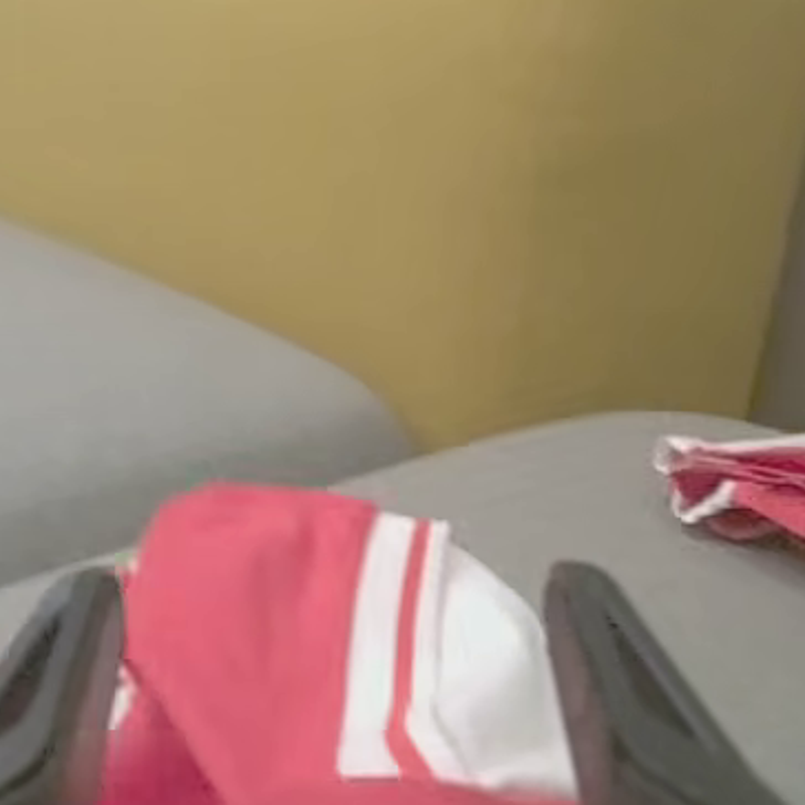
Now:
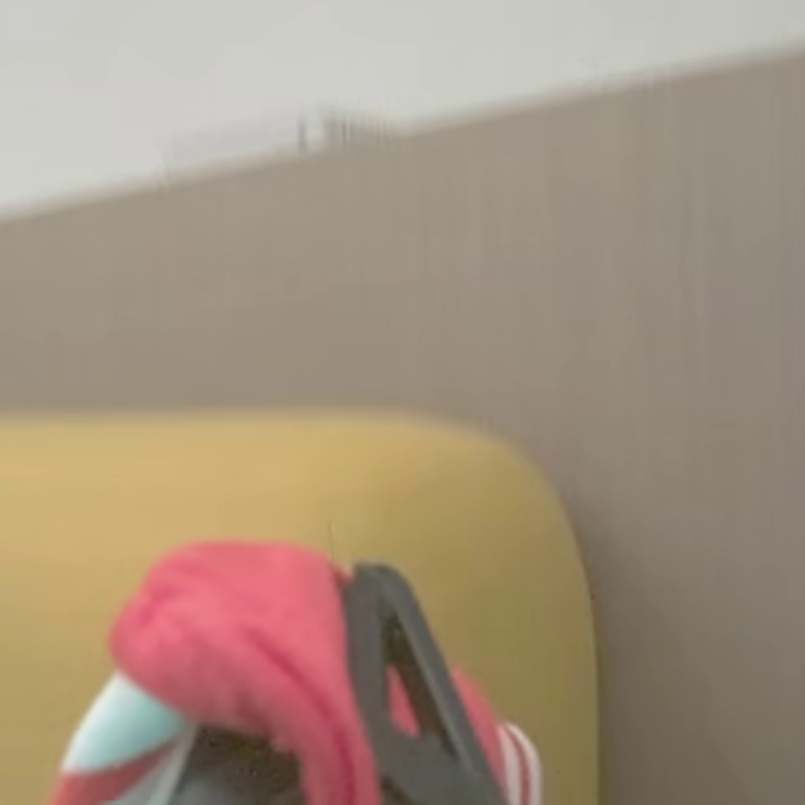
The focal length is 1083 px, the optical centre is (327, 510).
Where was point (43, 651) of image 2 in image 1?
[301, 17]
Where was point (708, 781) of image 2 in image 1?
out of view
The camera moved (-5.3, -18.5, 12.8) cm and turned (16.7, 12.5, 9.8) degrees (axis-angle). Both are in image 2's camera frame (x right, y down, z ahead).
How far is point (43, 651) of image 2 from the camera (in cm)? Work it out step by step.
Same point in image 1: (301, 17)
Lens distortion: small
With the camera's turn undone = (301, 17) rotated by (-16.7, -12.5, -9.8) degrees = (17, 382)
Parallax in y = 382 - 651 = -269 px
Pixels from centre = 382 - 510 = -128 px
Depth = (focal length * move down - pixels from centre * move ahead) / parallax = (1083 * (-18.5) - (-128) * 12.8) / (-269) = (-20035.5 - (-1638.4)) / (-269) = -18397.1 / (-269) = 68.4 cm
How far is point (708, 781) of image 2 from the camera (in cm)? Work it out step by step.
Same point in image 1: out of view, so can't triangulate
Estimated depth ≈ 75.2 cm
